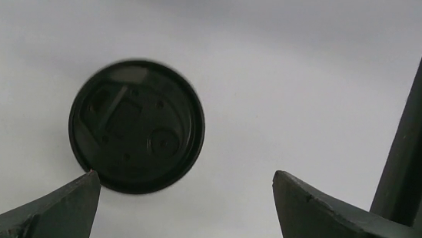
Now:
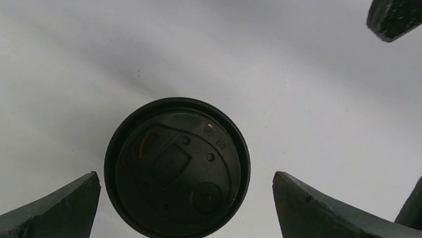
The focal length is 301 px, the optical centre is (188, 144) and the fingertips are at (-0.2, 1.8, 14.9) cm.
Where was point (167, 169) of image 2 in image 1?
[122, 122]
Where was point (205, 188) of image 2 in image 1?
[160, 134]
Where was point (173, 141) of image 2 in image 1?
[122, 95]
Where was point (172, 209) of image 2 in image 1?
[133, 158]
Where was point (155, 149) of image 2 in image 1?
[108, 105]
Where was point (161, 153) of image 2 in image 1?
[114, 108]
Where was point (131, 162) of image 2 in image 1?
[87, 121]
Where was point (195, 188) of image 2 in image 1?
[150, 135]
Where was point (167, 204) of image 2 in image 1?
[128, 153]
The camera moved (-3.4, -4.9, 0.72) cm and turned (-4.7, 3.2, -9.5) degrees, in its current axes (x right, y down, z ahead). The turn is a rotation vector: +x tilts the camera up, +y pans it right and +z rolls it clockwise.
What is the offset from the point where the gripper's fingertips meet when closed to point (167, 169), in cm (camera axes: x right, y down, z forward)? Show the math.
In image 1: (122, 122)
Lens distortion: small
Corrected for the turn = (122, 122) rotated by (4.7, -3.2, 9.5) degrees = (110, 84)
Parallax in y = 84 - 169 = -85 px
Pixels from centre = 84 - 144 = -60 px
Depth = (focal length * move down - pixels from centre * move ahead) / parallax = (301 * (-4.9) - (-60) * 0.72) / (-85) = (-1474.9 - (-43.2)) / (-85) = -1431.7 / (-85) = 16.8 cm
Right of the camera = (x - centre x) * depth / focal length = (167 - 188) * 16.8 / 301 = -1.2 cm
Down from the camera = (y - centre y) * depth / focal length = (169 - 144) * 16.8 / 301 = 1.4 cm
Offset = (right, down, depth) - fingertips = (-1.2, 1.4, 16.8) - (-0.2, 1.8, 14.9) = (-1.0, -0.4, 1.9) cm
Is that point where the fingertips would close? maybe
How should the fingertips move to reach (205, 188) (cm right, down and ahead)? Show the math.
In image 1: (160, 134)
Lens distortion: small
Corrected for the turn = (160, 134) rotated by (4.7, -3.2, 9.5) degrees = (147, 103)
Parallax in y = 103 - 188 = -85 px
Pixels from centre = 103 - 144 = -41 px
Depth = (focal length * move down - pixels from centre * move ahead) / parallax = (301 * (-4.9) - (-41) * 0.72) / (-85) = (-1474.9 - (-29.52)) / (-85) = -1445.38 / (-85) = 17.0 cm
Right of the camera = (x - centre x) * depth / focal length = (205 - 188) * 17.0 / 301 = 1.0 cm
Down from the camera = (y - centre y) * depth / focal length = (188 - 144) * 17.0 / 301 = 2.5 cm
Offset = (right, down, depth) - fingertips = (1.0, 2.5, 17.0) - (-0.2, 1.8, 14.9) = (1.2, 0.7, 2.1) cm
Is that point where the fingertips would close? no
